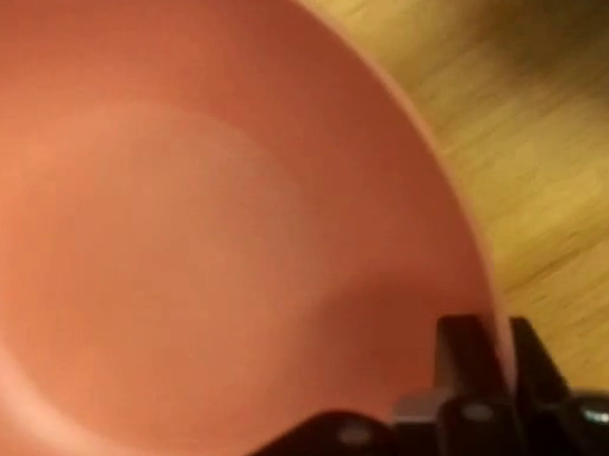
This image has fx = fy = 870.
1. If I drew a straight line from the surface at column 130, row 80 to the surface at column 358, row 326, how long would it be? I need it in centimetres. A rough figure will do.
8 centimeters
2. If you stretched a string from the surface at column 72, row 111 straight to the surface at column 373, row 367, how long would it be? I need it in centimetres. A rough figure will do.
10 centimeters
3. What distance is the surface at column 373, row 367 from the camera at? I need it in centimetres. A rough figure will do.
21 centimeters
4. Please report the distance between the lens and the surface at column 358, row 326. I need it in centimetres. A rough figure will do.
22 centimeters
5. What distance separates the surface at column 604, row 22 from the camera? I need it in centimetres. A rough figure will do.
24 centimeters
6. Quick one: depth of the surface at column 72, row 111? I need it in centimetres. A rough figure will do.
23 centimeters
